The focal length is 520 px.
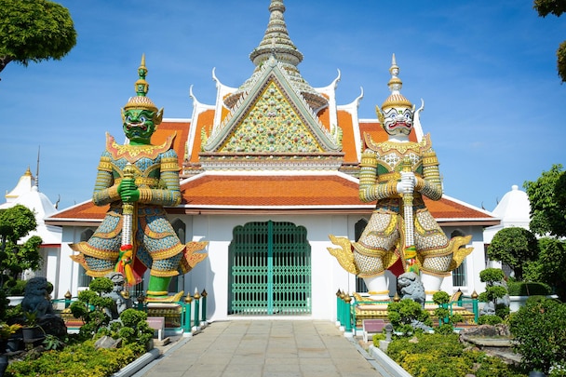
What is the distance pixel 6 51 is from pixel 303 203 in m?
7.87

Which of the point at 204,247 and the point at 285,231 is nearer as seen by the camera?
the point at 204,247

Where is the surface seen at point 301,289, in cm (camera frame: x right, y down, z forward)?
(50, 281, 1444)

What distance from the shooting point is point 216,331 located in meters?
11.8

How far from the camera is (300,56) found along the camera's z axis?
21.9m

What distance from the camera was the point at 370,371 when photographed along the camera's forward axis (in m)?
7.73

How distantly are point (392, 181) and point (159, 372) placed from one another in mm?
6303

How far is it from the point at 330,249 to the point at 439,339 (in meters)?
4.03

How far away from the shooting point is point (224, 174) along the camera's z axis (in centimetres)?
1591

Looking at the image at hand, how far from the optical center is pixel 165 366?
322 inches

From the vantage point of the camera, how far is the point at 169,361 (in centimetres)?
852

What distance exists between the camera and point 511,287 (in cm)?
1636

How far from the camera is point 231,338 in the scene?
1076 cm

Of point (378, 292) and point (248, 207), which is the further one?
point (248, 207)

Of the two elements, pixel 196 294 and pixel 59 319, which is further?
pixel 196 294

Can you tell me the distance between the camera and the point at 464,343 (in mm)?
8707

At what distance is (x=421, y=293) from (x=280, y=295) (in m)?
5.29

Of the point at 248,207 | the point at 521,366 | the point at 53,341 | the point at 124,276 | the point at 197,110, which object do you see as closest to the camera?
the point at 521,366

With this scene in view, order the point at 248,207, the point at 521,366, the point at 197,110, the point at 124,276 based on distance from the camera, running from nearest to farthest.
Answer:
the point at 521,366 → the point at 124,276 → the point at 248,207 → the point at 197,110

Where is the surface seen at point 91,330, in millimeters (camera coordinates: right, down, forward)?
(-3396, 2528, 9258)

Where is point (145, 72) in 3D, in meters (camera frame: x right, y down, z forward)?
(-3.57, -3.02, 13.51)

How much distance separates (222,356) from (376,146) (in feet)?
19.6

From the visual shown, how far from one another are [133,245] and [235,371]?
5.22 meters
